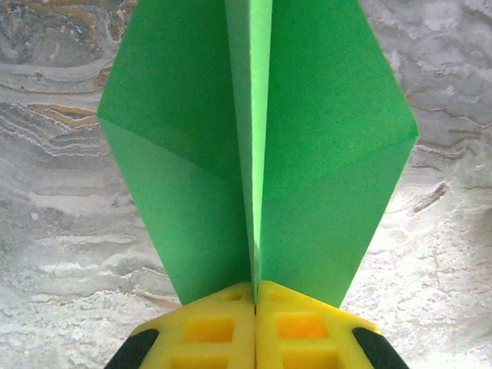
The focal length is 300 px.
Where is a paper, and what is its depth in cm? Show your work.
Position in the image: (279, 130)
Endpoints: (113, 152), (409, 152)
Size in pixels = 409 - 113 = 296 px
Actual size ≈ 6.9 cm
Depth = focal length * actual size / size in pixels = 300 * 6.9 / 296 = 7.0 cm
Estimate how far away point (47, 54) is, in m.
0.107
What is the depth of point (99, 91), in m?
0.112
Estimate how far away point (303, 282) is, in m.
0.092
